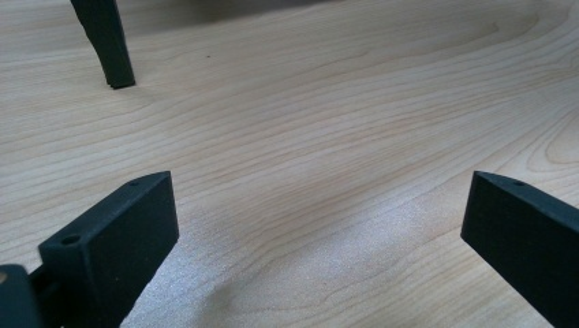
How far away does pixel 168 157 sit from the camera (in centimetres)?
21.9

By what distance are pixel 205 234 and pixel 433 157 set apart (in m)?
0.173

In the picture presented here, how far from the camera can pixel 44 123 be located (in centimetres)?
23.9

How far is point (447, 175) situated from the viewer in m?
0.214

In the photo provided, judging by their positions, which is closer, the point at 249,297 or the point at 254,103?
the point at 249,297

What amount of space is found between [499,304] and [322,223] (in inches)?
4.07

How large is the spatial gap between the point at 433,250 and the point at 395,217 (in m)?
0.029

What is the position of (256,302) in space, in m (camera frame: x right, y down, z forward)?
(-0.018, 0.073, 0.156)

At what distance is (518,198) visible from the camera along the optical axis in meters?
0.074

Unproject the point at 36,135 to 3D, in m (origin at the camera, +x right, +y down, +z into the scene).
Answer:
(-0.198, -0.022, 0.230)

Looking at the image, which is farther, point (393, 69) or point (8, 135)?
point (393, 69)

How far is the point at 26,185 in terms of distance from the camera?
0.200m

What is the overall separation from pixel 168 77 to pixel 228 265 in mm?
201

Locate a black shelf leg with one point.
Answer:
(105, 44)

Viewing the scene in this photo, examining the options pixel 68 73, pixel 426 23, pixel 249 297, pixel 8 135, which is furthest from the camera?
pixel 426 23

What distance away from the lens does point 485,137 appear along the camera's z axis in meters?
0.241

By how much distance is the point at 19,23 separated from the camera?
0.345m

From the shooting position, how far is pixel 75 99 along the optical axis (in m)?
0.260
